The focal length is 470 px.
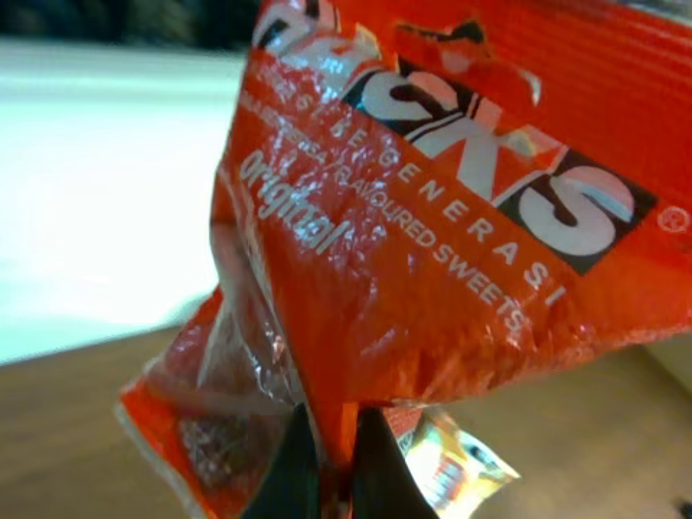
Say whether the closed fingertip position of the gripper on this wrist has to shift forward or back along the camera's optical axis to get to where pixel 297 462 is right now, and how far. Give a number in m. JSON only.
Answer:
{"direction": "back", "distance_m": 0.027}

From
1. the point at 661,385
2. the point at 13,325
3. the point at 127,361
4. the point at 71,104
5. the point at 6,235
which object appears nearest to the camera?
the point at 71,104

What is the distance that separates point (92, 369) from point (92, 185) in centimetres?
27.3

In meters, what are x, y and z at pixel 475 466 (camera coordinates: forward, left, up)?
(0.608, -0.168, -0.270)

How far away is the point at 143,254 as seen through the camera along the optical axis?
1.904 feet

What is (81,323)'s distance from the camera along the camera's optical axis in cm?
60.8

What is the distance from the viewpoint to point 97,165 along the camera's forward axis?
47.0cm

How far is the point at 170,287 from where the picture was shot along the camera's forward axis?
2.113 feet

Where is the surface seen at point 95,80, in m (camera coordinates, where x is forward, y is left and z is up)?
(0.428, 0.232, 0.166)

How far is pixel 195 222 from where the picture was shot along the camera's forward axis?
1.921 feet

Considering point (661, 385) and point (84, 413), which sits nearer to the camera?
point (84, 413)

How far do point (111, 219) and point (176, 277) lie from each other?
0.451 feet

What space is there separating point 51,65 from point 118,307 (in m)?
0.321

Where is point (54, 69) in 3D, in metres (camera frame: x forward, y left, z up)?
(0.413, 0.262, 0.170)

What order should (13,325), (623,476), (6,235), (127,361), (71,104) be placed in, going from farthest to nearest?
1. (623,476)
2. (127,361)
3. (13,325)
4. (6,235)
5. (71,104)

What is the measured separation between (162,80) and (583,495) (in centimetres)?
78.7

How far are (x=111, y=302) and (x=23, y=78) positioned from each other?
300 mm

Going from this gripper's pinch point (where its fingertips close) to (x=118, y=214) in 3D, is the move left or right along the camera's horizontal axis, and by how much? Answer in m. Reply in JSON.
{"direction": "left", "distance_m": 0.254}

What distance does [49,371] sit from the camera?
60.1 centimetres

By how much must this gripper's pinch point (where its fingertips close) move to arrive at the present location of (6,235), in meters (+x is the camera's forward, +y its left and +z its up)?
(0.378, 0.348, 0.058)

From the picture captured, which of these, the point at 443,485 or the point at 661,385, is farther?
the point at 661,385

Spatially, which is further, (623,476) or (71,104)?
(623,476)

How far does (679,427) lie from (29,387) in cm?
105.5

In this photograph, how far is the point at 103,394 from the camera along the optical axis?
599 millimetres

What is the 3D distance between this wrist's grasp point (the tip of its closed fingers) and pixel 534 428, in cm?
76.5

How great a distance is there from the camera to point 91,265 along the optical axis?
1.815ft

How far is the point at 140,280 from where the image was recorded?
1.990 ft
